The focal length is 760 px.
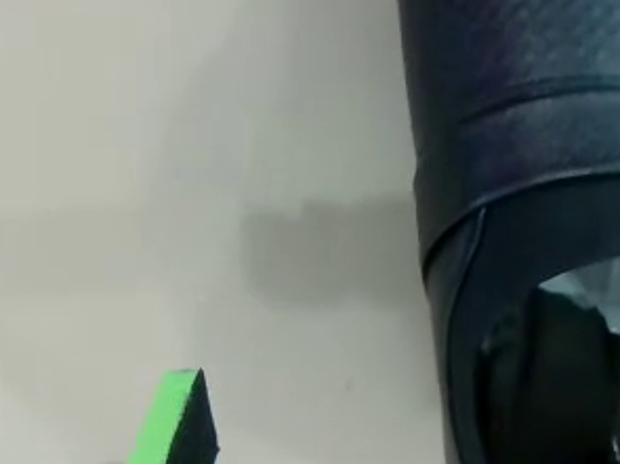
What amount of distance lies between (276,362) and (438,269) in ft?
0.350

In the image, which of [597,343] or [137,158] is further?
[137,158]

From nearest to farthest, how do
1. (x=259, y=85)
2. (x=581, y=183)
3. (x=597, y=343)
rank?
1. (x=581, y=183)
2. (x=597, y=343)
3. (x=259, y=85)

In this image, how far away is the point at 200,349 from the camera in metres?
0.262

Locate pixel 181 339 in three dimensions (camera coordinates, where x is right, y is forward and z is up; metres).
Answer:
(-0.045, 0.262, -0.037)

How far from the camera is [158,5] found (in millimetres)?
234

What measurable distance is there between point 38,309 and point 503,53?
0.187 metres

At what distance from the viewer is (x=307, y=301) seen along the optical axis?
0.834 ft

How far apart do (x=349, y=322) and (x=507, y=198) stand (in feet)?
0.369

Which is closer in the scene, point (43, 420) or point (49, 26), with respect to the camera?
point (49, 26)

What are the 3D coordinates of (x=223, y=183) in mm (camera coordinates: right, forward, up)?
(-28, 247, 15)

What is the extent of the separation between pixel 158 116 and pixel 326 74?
0.185 ft

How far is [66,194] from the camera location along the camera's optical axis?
0.829 ft

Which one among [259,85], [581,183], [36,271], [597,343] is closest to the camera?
[581,183]

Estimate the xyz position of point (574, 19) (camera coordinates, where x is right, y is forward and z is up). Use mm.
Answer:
(59, 159, 47)

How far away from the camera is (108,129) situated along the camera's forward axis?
0.246m

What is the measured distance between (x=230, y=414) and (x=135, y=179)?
8.9cm

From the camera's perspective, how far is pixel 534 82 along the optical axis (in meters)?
0.157

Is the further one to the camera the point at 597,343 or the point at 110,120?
the point at 110,120

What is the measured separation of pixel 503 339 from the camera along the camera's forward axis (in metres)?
0.164

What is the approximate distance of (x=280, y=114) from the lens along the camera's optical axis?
24.0cm

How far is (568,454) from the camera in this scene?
18.1 centimetres

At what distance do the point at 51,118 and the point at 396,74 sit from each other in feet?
0.380
